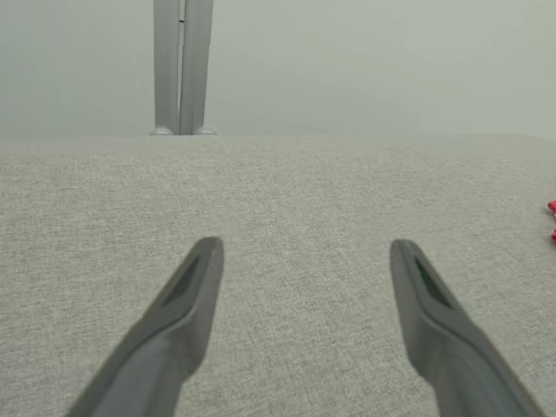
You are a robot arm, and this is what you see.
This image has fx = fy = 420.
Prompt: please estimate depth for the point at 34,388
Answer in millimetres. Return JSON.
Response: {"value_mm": 151}

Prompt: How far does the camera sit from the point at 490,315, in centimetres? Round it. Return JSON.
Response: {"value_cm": 22}

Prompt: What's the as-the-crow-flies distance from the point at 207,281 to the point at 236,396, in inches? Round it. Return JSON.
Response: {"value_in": 4}

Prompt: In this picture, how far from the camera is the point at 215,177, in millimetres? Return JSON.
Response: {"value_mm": 298}

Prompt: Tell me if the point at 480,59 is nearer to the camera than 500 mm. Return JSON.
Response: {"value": false}

